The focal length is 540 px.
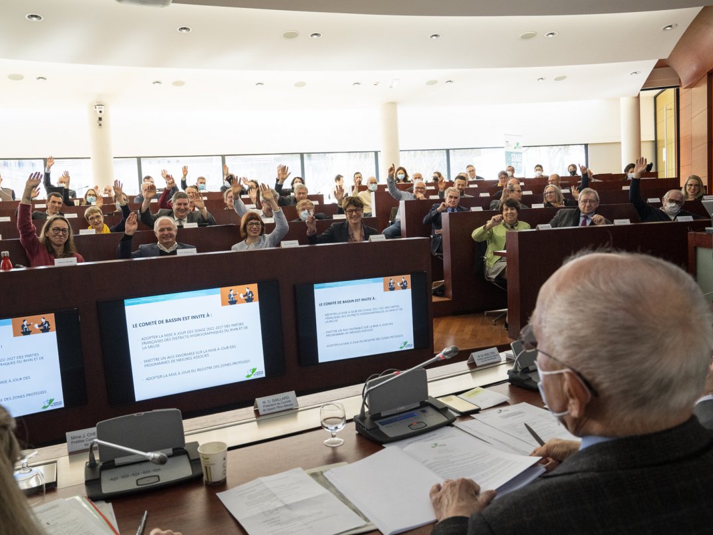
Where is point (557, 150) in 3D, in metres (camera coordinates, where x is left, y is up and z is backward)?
(-5.60, 3.27, -15.26)

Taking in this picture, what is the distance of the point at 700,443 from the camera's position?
2.82ft

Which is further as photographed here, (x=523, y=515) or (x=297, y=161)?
(x=297, y=161)

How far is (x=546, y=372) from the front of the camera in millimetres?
938

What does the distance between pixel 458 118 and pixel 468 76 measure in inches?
147

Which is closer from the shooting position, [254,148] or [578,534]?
[578,534]

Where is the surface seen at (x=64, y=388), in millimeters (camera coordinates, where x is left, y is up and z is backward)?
(1141, -471, -2103)

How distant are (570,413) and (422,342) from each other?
1.92 metres

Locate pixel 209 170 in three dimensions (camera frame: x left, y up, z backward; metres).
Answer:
(3.70, 2.43, -13.63)

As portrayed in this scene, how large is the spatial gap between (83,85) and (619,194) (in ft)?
29.4

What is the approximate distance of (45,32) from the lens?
6.64m

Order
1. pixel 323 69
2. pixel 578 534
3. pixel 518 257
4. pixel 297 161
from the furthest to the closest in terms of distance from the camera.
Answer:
pixel 297 161
pixel 323 69
pixel 518 257
pixel 578 534

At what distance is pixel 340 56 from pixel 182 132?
20.0 feet

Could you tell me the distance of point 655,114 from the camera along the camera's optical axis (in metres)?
14.6

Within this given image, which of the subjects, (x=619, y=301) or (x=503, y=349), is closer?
(x=619, y=301)

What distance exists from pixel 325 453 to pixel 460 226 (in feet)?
13.0

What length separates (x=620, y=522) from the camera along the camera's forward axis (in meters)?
0.79

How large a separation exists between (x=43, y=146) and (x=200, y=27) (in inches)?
273

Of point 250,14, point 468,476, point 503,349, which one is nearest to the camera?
point 468,476

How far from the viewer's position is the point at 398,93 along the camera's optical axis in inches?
463

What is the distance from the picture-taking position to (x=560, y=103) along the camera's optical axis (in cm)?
1472

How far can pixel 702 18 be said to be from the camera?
27.2 ft

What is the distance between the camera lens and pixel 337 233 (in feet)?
15.1
